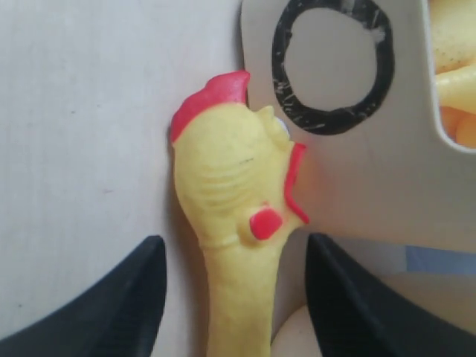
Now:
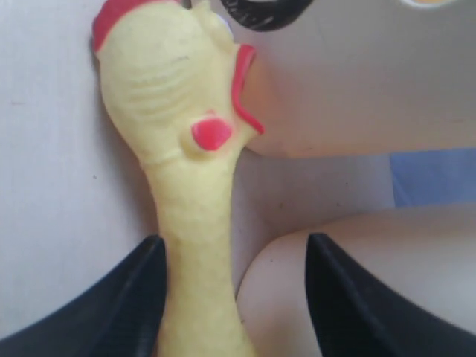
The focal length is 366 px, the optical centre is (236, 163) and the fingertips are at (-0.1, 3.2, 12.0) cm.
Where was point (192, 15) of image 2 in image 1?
[257, 120]
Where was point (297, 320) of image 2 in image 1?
out of view
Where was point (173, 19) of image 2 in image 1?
[243, 124]
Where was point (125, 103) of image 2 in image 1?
[196, 195]
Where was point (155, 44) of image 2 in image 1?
[226, 147]
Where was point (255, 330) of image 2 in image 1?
out of view
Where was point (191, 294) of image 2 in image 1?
out of view
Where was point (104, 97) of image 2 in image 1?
[176, 183]
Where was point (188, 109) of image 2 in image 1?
[247, 201]
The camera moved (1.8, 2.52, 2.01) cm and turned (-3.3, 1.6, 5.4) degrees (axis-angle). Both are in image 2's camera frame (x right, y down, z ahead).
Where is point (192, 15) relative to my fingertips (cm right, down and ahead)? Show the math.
In image 1: (257, 120)
Lens distortion: small
With the camera's turn undone = (257, 120) rotated by (3.3, -1.6, -5.4) degrees = (242, 97)
Parallax in y = 97 - 15 = 82 px
Pixels from centre = 97 - 163 = -66 px
Depth = (focal length · move down - pixels from centre · move ahead) / parallax = (366 · 2.52 - (-66) · 2.01) / 82 = (922.32 - (-132.66)) / 82 = 1054.98 / 82 = 12.9 cm
Right of the camera = (x - centre x) · depth / focal length = (192 - 236) · 12.9 / 366 = -1.6 cm
Down from the camera = (y - centre y) · depth / focal length = (15 - 163) · 12.9 / 366 = -5.2 cm
Offset = (right, down, depth) - fingertips = (-1.6, -5.2, 12.9) - (-0.1, 3.2, 12.0) = (-1.5, -8.4, 0.9) cm
Between the fingers? no
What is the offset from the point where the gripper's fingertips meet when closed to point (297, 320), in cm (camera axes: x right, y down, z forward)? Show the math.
In image 1: out of view, so can't triangulate
Estimated depth ≈ 13.5 cm
Right of the camera = (x - centre x) · depth / focal length = (297 - 236) · 13.5 / 366 = 2.2 cm
Down from the camera = (y - centre y) · depth / focal length = (320 - 163) · 13.5 / 366 = 5.8 cm
Offset = (right, down, depth) - fingertips = (2.2, 5.8, 13.5) - (-0.1, 3.2, 12.0) = (2.3, 2.6, 1.5) cm
Between the fingers? no
